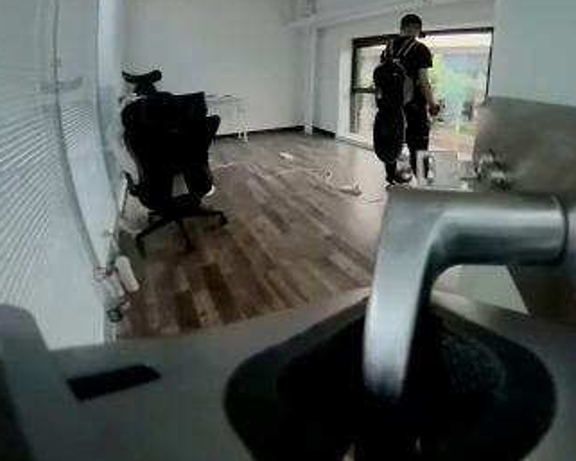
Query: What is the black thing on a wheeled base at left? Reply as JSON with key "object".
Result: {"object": "office chair"}
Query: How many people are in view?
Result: There is one person in view.
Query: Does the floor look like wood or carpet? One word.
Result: Wood
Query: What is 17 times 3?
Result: 17 times 3 is 51.
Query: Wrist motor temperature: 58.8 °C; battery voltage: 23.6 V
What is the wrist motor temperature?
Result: The wrist motor temperature is 58.8 °C.
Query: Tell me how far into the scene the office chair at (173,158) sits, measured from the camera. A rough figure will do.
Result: Approximately 1.5 metres.
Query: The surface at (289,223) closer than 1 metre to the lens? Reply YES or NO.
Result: NO.
